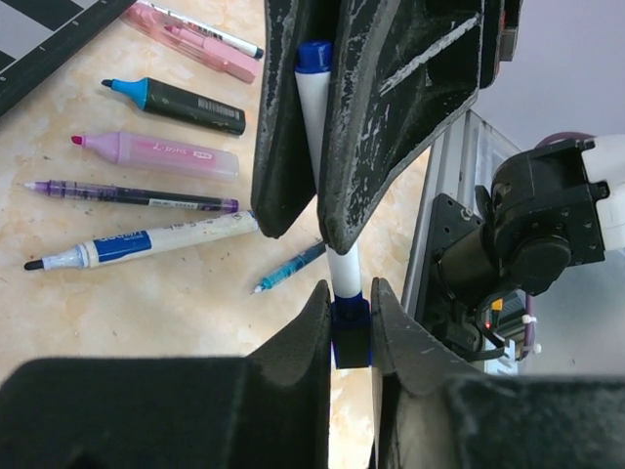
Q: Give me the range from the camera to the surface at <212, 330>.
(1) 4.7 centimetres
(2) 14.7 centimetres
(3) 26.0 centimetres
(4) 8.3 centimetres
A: 3
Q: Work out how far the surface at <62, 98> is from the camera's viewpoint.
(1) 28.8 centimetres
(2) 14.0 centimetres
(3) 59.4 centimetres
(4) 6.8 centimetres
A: 1
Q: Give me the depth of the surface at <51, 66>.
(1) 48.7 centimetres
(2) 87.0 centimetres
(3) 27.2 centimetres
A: 3
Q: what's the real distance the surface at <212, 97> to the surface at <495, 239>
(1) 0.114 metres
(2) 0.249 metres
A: 2
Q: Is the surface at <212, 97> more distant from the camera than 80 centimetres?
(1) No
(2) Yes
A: 1
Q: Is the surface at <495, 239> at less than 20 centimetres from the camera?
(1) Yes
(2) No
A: 2
